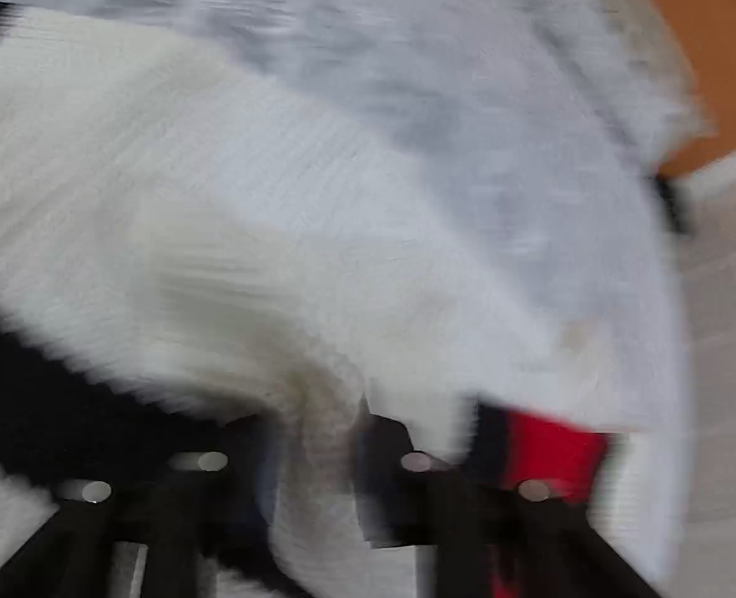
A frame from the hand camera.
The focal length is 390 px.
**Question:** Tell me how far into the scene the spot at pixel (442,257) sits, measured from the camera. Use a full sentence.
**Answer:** The estimated depth of the spot at pixel (442,257) from the camera is 0.206 m.

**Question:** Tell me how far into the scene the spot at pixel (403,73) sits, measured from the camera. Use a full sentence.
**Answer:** The estimated depth of the spot at pixel (403,73) from the camera is 0.250 m.

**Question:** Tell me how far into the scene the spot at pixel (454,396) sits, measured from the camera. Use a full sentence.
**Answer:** The estimated depth of the spot at pixel (454,396) from the camera is 0.180 m.

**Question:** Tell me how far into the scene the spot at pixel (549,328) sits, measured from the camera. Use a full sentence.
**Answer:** The estimated depth of the spot at pixel (549,328) from the camera is 0.261 m.

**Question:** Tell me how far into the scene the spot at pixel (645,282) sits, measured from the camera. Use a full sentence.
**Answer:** The estimated depth of the spot at pixel (645,282) from the camera is 0.518 m.

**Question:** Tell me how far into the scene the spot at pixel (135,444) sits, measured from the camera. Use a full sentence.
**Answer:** The estimated depth of the spot at pixel (135,444) from the camera is 0.094 m.

